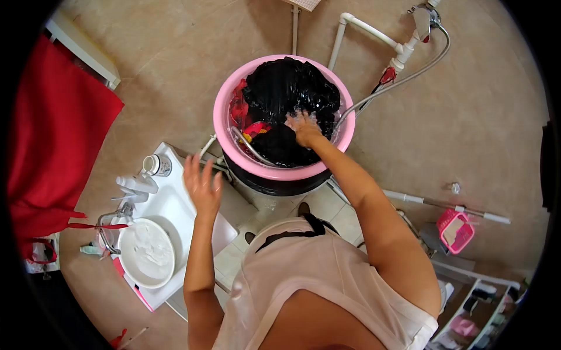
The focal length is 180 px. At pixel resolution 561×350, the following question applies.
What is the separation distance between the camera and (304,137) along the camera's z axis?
20.44 inches

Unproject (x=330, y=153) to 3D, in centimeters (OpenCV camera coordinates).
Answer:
(12.6, -3.2, 44.9)

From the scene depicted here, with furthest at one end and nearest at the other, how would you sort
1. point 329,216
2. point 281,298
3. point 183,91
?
1. point 329,216
2. point 183,91
3. point 281,298

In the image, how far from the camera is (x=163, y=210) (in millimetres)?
780

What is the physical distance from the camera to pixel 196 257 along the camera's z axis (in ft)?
1.207

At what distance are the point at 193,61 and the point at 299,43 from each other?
56.8cm

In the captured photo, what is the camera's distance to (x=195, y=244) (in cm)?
38.2

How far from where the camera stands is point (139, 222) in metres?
0.661

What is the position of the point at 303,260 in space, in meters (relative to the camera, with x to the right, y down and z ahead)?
(0.042, 0.175, 0.296)

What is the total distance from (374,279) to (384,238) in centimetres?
7.5

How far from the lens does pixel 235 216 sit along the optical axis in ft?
4.111

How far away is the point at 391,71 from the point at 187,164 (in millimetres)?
682

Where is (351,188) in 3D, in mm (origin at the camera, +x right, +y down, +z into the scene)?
(159, 52, 386)

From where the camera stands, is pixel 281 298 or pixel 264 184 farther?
pixel 264 184

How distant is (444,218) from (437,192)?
0.567ft

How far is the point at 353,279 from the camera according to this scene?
20.8 centimetres

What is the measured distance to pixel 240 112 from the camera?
1.769 feet

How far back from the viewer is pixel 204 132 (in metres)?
0.866

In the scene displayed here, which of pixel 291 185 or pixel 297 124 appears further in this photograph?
pixel 291 185

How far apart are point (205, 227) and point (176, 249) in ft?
1.869

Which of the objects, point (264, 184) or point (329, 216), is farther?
point (329, 216)

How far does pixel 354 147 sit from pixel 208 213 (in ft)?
3.805

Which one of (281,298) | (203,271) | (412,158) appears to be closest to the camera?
(281,298)
